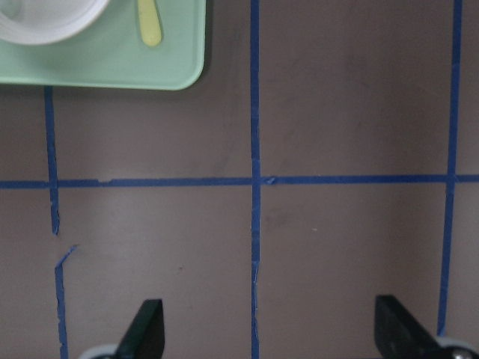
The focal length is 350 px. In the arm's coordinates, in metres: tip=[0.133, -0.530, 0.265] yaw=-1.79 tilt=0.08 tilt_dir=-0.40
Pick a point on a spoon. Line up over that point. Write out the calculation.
Spoon: pixel (150, 29)
Where the gripper would land: (250, 221)
Gap right in the image ≈ -0.109 m
Gap up in the image ≈ 0.228 m
Image right, in the arm's axes = (cos(yaw), sin(yaw)) = (cos(-1.79), sin(-1.79)) = (-0.217, -0.976)
Image up, in the arm's axes = (-sin(yaw), cos(yaw)) = (0.976, -0.217)
Move = gap right · image right + gap up · image up = -0.109 · (-0.217, -0.976) + 0.228 · (0.976, -0.217) = (0.246, 0.057) m
Goal = tip + move = (0.133, -0.530) + (0.246, 0.057) = (0.379, -0.473) m
Distance to move = √(0.246² + 0.057²) = 0.253 m
Lined up to begin with (within 0.02 m)? 0.253 ≥ 0.02, so no
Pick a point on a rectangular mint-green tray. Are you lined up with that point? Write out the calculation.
Rectangular mint-green tray: pixel (107, 55)
Where the gripper would land: (250, 221)
Gap right in the image ≈ -0.160 m
Gap up in the image ≈ 0.200 m
Image right, in the arm's axes = (cos(yaw), sin(yaw)) = (cos(-1.79), sin(-1.79)) = (-0.217, -0.976)
Image up, in the arm's axes = (-sin(yaw), cos(yaw)) = (0.976, -0.217)
Move = gap right · image right + gap up · image up = -0.160 · (-0.217, -0.976) + 0.200 · (0.976, -0.217) = (0.230, 0.113) m
Goal = tip + move = (0.133, -0.530) + (0.230, 0.113) = (0.363, -0.417) m
Distance to move = √(0.230² + 0.113²) = 0.256 m
Lined up (within 0.02 m)? 0.256 ≥ 0.02, so no
